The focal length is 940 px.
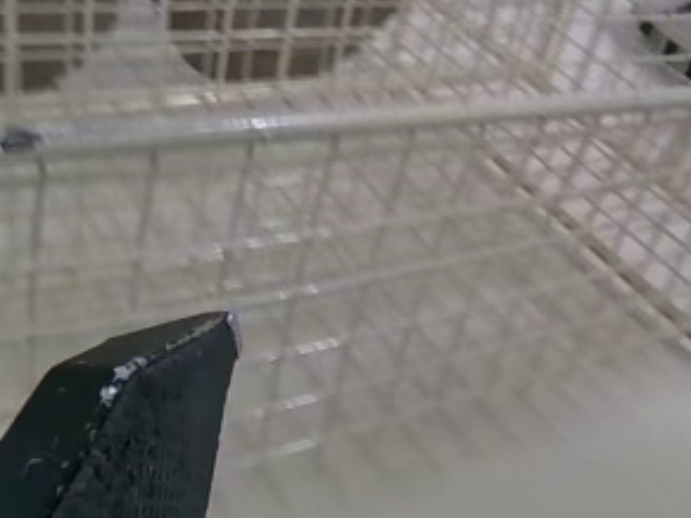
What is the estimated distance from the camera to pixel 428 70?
353 millimetres

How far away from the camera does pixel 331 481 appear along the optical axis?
0.220 meters

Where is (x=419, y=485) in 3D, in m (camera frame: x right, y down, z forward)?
(0.018, 0.054, 0.224)

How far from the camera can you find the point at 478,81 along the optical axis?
14.05 inches

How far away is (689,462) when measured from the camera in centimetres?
24.9

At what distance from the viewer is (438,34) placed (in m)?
0.349

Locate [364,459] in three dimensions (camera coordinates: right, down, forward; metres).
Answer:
(0.005, 0.049, 0.227)

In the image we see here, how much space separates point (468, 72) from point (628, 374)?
140mm

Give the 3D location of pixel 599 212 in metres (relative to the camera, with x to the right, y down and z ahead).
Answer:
(0.093, -0.017, 0.332)

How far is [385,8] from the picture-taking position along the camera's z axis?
12.31 inches

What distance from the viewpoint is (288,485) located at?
0.217 metres

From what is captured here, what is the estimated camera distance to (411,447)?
0.766 feet

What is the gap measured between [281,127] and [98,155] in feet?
0.076

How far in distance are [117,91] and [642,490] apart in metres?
0.189

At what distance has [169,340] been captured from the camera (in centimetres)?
8.9
